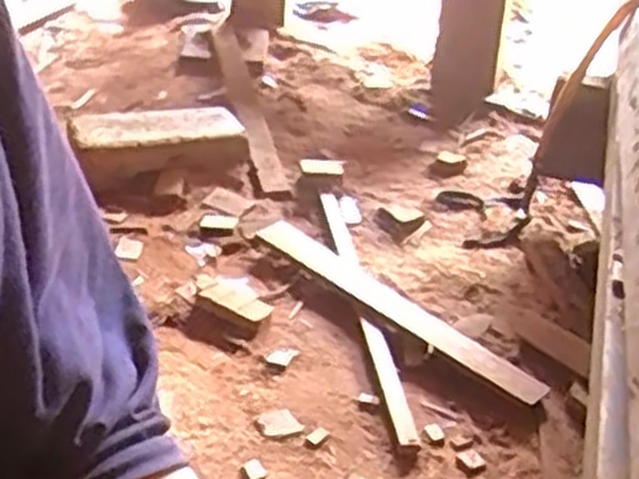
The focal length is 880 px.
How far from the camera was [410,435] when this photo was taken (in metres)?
1.006

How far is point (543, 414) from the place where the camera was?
105.7 centimetres

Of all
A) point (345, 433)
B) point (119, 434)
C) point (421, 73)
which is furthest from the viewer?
point (421, 73)

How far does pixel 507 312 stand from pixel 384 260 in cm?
21.7

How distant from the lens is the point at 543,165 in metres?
1.430

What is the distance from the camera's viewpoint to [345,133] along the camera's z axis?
168.9 cm

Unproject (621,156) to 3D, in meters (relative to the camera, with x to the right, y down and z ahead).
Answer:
(0.329, -0.090, 0.950)

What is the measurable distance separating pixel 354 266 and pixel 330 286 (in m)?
0.089

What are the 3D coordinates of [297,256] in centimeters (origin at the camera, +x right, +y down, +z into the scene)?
(-3.2, 2.6, 133.3)

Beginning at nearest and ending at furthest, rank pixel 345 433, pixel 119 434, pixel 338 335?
1. pixel 119 434
2. pixel 345 433
3. pixel 338 335

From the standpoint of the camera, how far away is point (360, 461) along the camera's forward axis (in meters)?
0.986

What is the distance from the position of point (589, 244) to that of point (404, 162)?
1.374ft

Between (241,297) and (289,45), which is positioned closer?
(241,297)

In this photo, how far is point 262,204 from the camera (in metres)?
1.444

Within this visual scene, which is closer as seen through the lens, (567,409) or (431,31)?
(567,409)

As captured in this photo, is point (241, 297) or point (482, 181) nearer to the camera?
point (241, 297)

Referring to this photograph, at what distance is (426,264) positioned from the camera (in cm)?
130.9

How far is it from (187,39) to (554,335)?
1163mm

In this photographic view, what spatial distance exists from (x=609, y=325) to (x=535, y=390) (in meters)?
0.354

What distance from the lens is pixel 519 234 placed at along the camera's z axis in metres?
1.396

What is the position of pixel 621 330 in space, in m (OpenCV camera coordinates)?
(0.246, 0.074, 0.697)

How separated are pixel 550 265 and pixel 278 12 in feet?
3.490

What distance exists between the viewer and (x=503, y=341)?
1148mm
